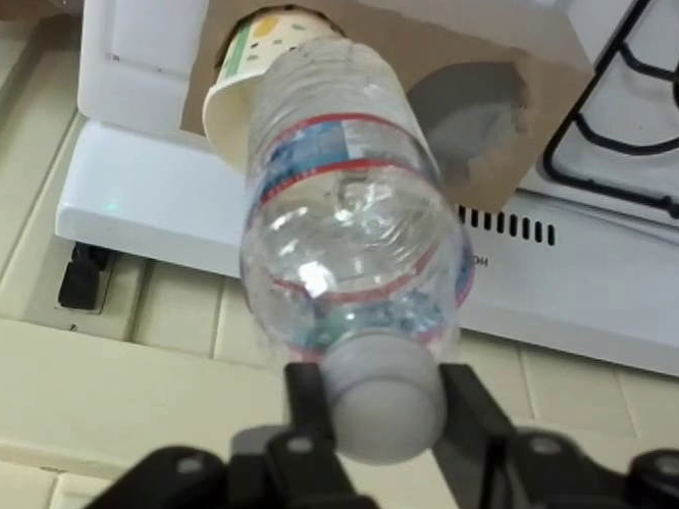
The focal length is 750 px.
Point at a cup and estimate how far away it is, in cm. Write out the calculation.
Location: (271, 31)
Endpoints: (210, 143), (303, 9)
Apparent size = √((303 − 210)² + (143 − 9)²) = 163 px
Actual size ≈ 8.5 cm
Depth = focal length × actual size ÷ apparent size = 750 × 8.5 ÷ 163 = 39.1 cm
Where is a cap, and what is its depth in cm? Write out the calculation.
Location: (380, 370)
Endpoints: (372, 333), (399, 461)
Apparent size = √((399 − 372)² + (461 − 333)²) = 131 px
Actual size ≈ 2.8 cm
Depth = focal length × actual size ÷ apparent size = 750 × 2.8 ÷ 131 = 16.0 cm
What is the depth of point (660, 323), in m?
0.600
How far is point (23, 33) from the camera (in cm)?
75.8
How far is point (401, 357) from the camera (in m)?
0.159
